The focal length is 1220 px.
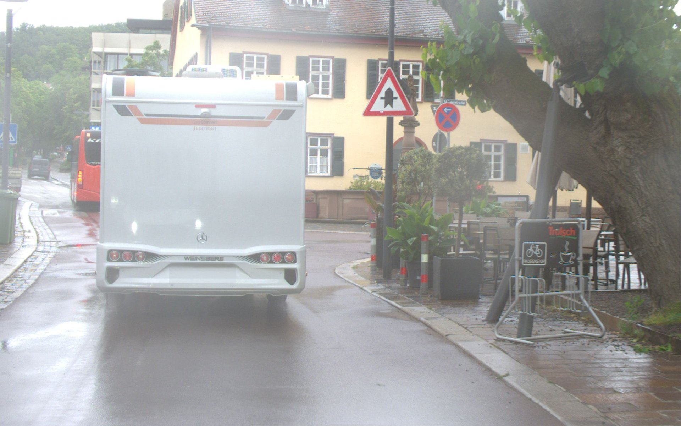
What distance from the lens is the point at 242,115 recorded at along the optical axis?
41.9 feet

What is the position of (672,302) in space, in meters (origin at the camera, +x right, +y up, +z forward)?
(3.23, -0.90, 11.73)

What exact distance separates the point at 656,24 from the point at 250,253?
4.69 m

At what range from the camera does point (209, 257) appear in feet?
41.6

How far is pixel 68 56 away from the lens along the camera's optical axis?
118 feet

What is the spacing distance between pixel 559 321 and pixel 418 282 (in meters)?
4.14

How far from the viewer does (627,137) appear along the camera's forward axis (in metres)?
11.5

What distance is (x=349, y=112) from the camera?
48.2 metres

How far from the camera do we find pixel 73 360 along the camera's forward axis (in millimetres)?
10284

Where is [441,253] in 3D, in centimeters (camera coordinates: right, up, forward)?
(141, -61, 1662)

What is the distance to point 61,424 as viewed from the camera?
25.3ft

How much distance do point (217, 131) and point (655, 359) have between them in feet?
16.6

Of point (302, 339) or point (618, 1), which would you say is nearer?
point (618, 1)

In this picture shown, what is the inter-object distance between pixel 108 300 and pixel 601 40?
563cm

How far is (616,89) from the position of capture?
11092 millimetres

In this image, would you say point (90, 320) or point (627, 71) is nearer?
point (627, 71)

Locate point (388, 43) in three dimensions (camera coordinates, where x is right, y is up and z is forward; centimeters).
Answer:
(199, 653, 4831)

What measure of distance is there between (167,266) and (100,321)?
0.89 m

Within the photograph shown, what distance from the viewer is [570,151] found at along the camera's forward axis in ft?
39.0

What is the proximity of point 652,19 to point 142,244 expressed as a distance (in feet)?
18.2

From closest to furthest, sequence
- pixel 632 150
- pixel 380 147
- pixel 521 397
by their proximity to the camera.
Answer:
pixel 521 397 < pixel 632 150 < pixel 380 147

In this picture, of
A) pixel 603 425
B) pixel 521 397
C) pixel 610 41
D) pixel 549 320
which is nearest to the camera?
pixel 603 425

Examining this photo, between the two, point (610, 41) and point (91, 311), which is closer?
point (610, 41)
